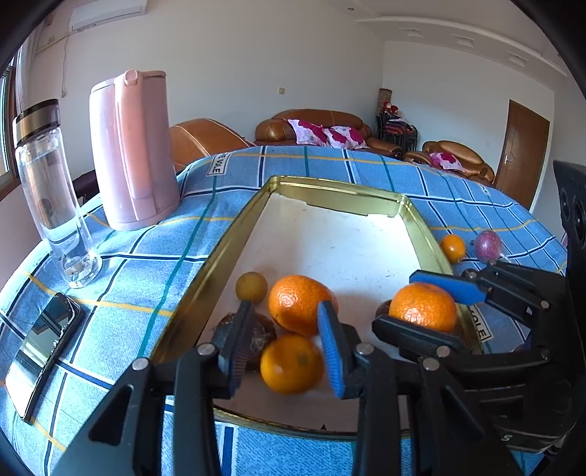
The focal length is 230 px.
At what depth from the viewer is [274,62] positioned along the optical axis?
6.542ft

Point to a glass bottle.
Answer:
[51, 190]

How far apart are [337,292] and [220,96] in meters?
2.522

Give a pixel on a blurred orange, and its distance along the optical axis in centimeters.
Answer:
(292, 362), 10.4 centimeters

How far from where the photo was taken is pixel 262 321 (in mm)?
133

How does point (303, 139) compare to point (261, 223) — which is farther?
point (303, 139)

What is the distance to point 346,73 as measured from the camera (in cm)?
264.9

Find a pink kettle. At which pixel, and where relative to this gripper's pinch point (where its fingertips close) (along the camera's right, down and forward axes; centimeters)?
(133, 149), offset (-16.4, -14.3, 5.1)

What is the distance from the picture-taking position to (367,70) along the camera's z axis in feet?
9.290

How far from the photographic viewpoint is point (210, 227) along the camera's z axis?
27.2 cm

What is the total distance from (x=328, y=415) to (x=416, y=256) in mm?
196

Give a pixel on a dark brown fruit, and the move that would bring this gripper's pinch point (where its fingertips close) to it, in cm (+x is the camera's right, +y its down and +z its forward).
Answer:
(259, 334), offset (-1.6, 1.6, -0.3)

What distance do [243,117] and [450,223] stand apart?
253.1 centimetres

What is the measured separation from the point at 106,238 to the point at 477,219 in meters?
0.661

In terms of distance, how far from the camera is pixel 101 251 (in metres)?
0.228

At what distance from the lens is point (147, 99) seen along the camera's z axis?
0.192 metres

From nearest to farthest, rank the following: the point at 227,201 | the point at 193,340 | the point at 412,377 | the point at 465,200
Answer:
the point at 412,377, the point at 193,340, the point at 227,201, the point at 465,200

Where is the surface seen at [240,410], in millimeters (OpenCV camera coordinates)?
(-28, 97, 108)

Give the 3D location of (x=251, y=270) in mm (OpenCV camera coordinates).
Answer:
(-33, 19, 207)

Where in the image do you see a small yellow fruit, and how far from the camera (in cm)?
(251, 286), 16.6 cm

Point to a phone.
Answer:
(40,352)

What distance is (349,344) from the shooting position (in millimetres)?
81

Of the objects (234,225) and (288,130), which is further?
(288,130)
